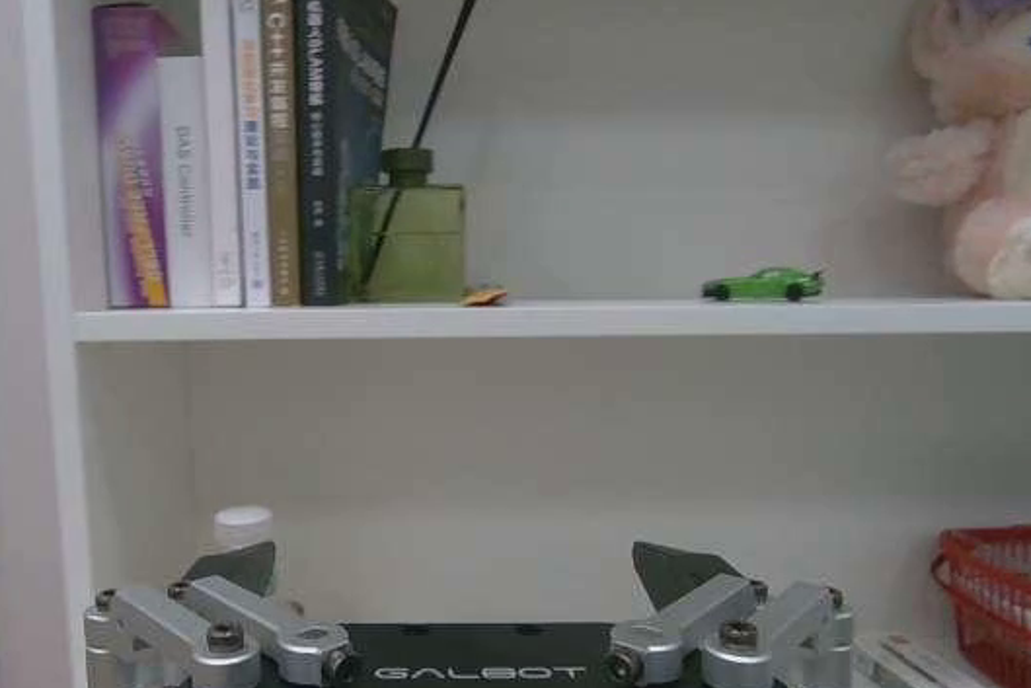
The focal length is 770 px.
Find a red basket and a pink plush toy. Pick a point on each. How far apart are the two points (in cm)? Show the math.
Red basket: at (987, 566), depth ≈ 65.4 cm
Pink plush toy: at (973, 38), depth ≈ 62.6 cm
Difference in the image plane ≈ 44.3 cm
Depth difference = 65.4 - 62.6 = 2.8 cm
Straight-line distance = sqrt(difference in the image plane^2 + depth difference^2) = sqrt(44.3^2 + 2.8^2) = 44.4 cm
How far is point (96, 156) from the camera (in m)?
0.518
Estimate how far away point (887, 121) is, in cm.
69.9
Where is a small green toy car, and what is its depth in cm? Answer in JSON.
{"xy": [778, 281], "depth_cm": 54.4}
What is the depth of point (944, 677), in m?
0.650
